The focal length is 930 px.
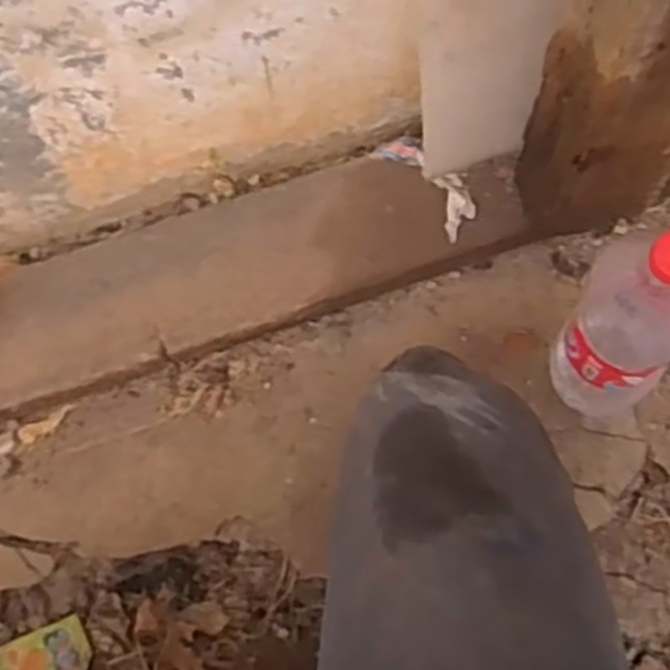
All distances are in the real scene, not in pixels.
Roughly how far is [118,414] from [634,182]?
488 mm

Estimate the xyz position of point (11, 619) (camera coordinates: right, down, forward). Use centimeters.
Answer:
(-27.9, 24.6, 84.8)

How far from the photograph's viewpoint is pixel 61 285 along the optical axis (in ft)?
2.656

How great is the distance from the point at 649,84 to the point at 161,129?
382 mm

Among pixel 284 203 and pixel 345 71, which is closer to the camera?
pixel 345 71

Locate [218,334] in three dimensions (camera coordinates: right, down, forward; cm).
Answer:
(-9.9, -0.1, 81.2)

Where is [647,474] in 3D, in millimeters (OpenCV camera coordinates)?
(281, 125, 819)

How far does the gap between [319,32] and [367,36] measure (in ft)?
0.144

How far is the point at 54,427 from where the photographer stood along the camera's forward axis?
2.783ft

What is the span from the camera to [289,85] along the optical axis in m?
0.745

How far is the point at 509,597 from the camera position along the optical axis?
1.756 ft

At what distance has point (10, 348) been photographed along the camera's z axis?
0.796m

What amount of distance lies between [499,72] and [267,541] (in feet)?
1.462

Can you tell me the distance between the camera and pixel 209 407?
84.4cm

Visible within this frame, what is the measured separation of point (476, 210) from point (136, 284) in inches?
11.92

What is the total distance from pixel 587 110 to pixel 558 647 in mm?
335

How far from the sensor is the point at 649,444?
2.686 feet

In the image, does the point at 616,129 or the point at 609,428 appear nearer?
the point at 616,129

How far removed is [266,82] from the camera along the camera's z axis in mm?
726

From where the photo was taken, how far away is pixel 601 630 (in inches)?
21.25

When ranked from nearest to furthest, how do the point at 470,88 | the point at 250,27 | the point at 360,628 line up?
1. the point at 360,628
2. the point at 250,27
3. the point at 470,88

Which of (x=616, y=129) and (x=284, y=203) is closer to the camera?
(x=616, y=129)

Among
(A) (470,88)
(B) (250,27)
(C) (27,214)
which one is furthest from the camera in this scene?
(C) (27,214)
